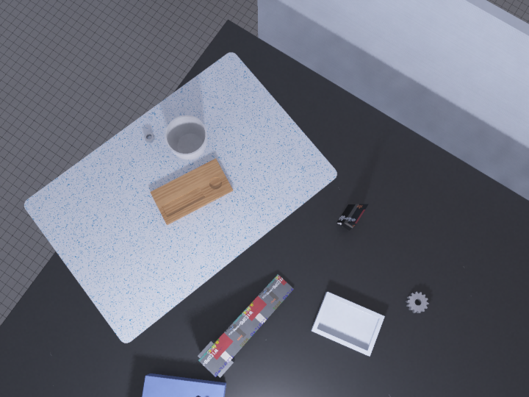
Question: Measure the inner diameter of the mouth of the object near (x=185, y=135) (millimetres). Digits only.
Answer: 78

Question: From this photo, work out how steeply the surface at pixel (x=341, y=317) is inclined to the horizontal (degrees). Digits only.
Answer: 0

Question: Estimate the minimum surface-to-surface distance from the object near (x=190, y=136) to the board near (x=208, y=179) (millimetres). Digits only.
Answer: 18

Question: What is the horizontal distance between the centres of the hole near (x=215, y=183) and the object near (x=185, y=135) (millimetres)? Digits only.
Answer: 101

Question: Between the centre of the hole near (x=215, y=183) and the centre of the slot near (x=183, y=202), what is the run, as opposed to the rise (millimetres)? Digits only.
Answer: 77

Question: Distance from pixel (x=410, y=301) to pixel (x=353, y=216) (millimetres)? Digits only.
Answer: 204

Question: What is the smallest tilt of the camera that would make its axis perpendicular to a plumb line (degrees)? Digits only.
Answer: 77

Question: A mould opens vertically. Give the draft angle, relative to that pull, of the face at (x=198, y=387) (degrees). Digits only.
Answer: 90

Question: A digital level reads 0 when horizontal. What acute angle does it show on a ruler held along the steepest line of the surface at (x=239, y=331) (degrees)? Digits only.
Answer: 17

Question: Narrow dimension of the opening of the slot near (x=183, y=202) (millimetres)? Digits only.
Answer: 26

